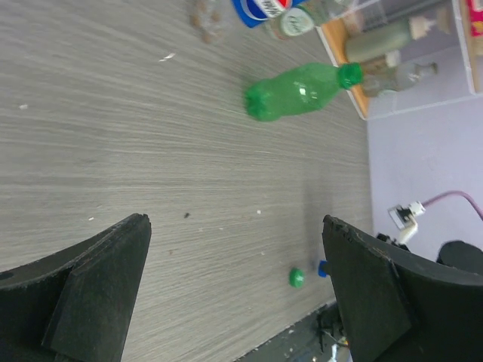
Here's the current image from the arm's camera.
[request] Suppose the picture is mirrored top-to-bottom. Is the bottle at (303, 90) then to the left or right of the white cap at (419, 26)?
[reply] left
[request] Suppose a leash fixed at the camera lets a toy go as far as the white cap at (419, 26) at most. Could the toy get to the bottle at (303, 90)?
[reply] yes
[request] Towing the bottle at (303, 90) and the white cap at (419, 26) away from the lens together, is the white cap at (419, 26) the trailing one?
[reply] no
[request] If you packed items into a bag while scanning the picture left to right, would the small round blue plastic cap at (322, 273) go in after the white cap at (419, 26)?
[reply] no
